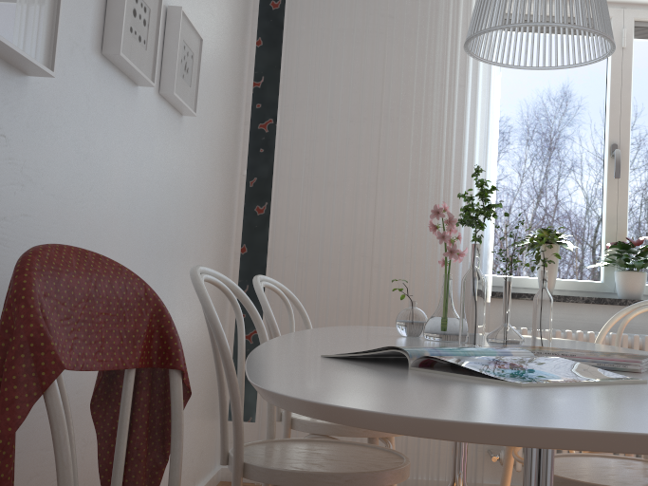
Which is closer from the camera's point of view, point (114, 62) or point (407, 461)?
point (407, 461)

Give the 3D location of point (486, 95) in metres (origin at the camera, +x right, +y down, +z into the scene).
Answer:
(0.76, -0.69, 3.88)

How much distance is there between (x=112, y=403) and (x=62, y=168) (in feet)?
1.88

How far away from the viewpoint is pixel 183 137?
2886mm

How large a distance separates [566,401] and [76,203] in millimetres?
1377

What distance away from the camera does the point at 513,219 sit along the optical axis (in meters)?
4.17

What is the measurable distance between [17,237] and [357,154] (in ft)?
7.96

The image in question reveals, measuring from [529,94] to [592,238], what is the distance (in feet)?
2.61

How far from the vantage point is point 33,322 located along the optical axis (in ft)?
3.99

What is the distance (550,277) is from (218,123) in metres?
1.68

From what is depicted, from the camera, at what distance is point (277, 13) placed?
13.4 ft

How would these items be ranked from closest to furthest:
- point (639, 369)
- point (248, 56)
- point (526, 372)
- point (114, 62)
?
1. point (526, 372)
2. point (639, 369)
3. point (114, 62)
4. point (248, 56)

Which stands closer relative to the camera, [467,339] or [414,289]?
[467,339]

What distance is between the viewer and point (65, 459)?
1212 mm

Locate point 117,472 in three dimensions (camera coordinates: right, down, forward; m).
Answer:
(-0.34, 0.38, 1.44)

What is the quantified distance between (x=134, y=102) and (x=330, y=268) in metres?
1.73

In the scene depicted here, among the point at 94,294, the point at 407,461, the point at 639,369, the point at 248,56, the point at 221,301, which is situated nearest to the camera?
the point at 639,369

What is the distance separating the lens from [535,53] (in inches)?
166

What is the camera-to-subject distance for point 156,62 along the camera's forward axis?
2343mm

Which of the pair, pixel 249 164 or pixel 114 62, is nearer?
pixel 114 62

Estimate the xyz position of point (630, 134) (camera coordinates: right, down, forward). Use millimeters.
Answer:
(1544, -547, 4132)

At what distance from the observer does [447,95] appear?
153 inches

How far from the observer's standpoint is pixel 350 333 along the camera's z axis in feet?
7.26
